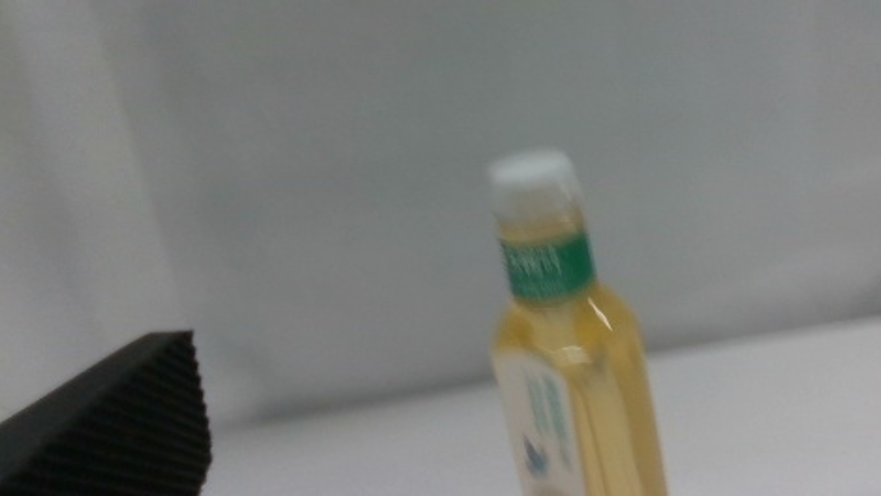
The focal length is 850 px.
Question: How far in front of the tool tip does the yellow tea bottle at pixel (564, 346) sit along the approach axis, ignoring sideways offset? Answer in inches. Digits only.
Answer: 8.4

